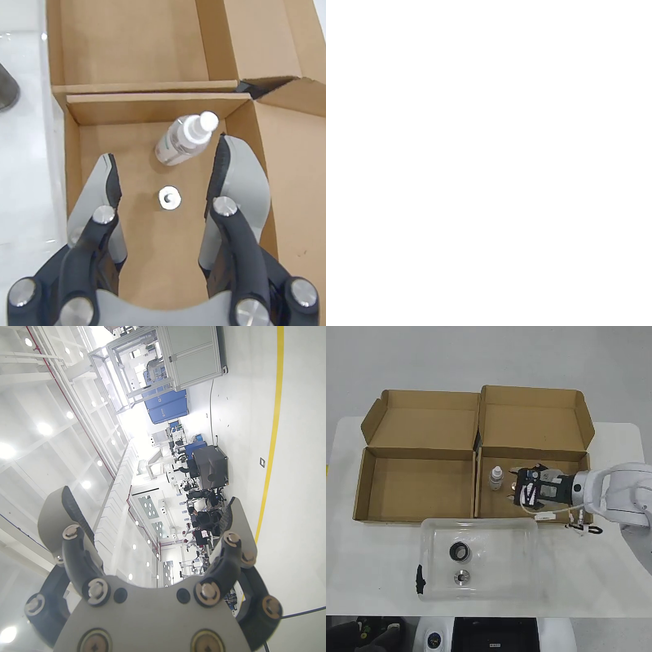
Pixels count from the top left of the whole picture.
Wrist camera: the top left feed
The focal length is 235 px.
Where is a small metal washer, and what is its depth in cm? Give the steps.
Position in the image: (171, 198)
Edges: (169, 186), (169, 210)
Apparent span = 210 − 186 = 24 px
Actual span ≈ 3.0 cm
Distance from the camera = focal length × actual span ÷ apparent span = 235 × 3.0 ÷ 24 = 29.4 cm
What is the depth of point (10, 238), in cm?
26.2
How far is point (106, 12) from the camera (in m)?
0.328
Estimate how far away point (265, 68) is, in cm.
32.6
